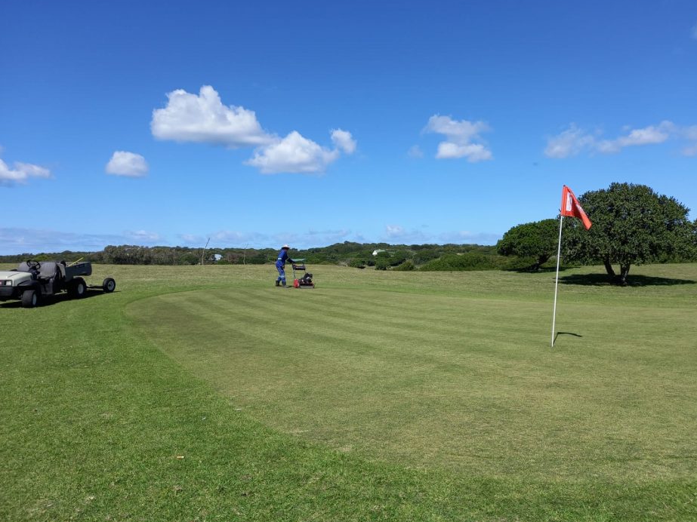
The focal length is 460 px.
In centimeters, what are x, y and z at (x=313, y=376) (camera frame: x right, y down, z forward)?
(-70, 234, 931)

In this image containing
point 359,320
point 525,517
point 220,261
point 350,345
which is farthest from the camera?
point 220,261

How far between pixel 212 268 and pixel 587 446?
47.8 metres

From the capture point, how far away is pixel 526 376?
364 inches

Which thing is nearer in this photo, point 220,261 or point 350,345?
point 350,345

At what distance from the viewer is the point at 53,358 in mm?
11007

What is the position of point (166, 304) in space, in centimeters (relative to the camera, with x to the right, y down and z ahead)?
(-853, 205, 2177)

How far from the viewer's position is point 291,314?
58.3 feet

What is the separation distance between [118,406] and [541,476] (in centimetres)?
643

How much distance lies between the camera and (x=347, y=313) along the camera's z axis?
1816 cm

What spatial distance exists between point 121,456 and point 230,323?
33.7ft

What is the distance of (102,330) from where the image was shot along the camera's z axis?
14837 mm

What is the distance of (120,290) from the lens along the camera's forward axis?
2867 centimetres

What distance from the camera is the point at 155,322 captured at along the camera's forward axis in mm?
16514

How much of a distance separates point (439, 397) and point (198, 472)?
13.9 feet

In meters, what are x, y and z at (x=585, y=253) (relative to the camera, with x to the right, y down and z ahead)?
(20.65, -0.67, 40.03)

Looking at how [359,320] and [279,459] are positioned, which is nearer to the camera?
[279,459]

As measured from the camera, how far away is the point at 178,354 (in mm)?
11478

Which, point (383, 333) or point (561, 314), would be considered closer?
point (383, 333)

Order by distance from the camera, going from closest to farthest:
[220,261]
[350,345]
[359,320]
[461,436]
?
[461,436] → [350,345] → [359,320] → [220,261]

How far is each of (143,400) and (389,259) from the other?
237 feet

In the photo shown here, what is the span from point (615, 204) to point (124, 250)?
196 ft

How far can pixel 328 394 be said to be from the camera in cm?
816
